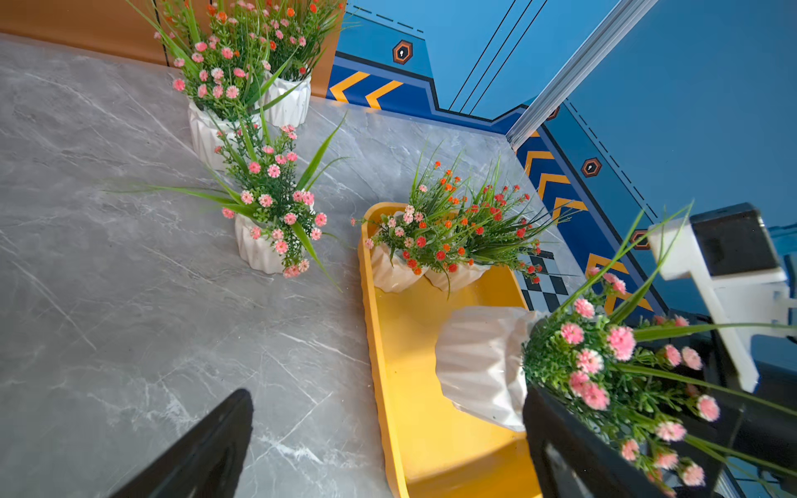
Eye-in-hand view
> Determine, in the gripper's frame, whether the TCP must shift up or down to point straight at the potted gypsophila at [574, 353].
Down.
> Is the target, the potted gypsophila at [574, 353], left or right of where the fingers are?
Right.
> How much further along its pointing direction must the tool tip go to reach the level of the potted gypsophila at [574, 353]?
0.061 m.
